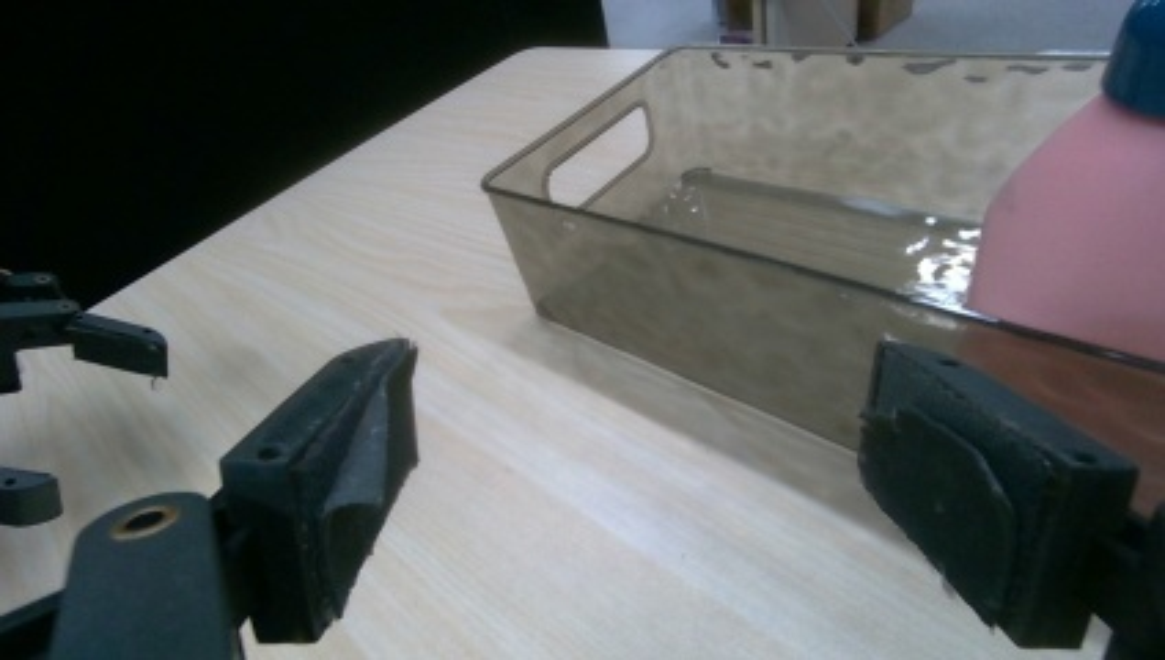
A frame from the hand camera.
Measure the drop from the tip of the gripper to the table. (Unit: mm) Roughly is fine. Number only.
109
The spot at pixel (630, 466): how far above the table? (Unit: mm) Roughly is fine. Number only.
0
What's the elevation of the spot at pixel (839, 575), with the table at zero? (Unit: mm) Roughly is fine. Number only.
0
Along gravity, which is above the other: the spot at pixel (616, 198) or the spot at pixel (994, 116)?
spot at pixel (994, 116)
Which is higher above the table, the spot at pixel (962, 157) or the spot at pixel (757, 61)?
spot at pixel (757, 61)
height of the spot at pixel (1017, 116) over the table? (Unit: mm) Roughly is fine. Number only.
50
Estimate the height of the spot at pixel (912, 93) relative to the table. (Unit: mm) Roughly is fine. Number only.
57
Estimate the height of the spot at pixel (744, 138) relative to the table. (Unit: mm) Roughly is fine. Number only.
25
